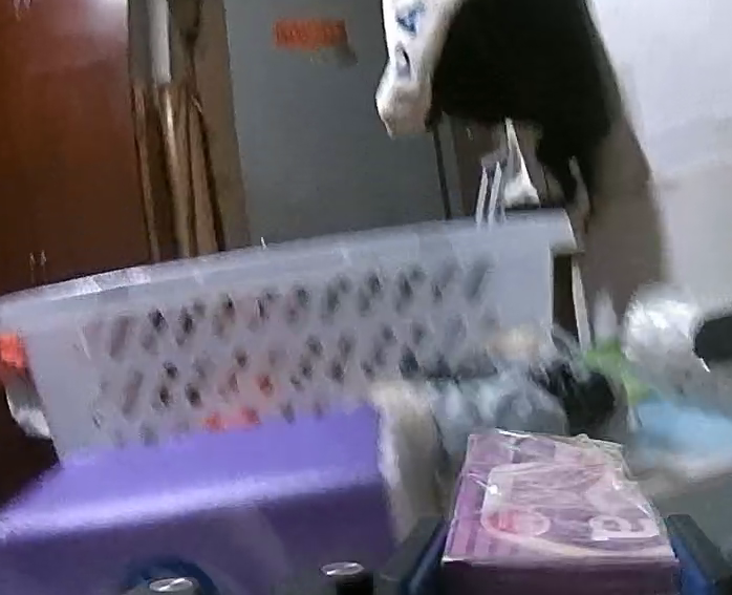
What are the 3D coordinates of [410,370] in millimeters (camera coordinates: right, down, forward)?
(20, 33, 355)

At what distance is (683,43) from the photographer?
1.213 metres

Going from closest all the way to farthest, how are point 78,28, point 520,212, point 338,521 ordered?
1. point 338,521
2. point 520,212
3. point 78,28

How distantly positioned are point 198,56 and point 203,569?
10.164 feet

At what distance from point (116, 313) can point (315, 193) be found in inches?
102.44

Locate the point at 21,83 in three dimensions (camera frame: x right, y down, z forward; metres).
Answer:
(-1.221, -0.733, 2.452)

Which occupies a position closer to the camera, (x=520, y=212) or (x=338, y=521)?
(x=338, y=521)

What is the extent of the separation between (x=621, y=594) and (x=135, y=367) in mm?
269

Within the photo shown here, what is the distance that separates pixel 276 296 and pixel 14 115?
250.5 cm

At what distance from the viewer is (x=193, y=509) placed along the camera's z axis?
7.08 inches

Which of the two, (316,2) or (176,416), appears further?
(316,2)

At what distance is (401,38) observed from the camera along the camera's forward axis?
1424 mm

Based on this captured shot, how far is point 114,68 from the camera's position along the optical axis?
250.1 cm

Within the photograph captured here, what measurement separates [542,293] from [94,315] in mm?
206

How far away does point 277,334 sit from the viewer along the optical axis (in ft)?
1.133

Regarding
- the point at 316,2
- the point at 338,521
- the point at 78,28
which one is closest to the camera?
the point at 338,521

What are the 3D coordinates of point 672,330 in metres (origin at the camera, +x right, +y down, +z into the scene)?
(0.111, 0.011, 0.269)

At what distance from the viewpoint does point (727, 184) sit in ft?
3.780

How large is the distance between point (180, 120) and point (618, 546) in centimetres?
300.0

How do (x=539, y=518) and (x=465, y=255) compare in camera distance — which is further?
(x=465, y=255)

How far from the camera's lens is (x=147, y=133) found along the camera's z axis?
264.5 centimetres

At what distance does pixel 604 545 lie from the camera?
4.73 inches

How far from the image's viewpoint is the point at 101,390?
34.2 cm
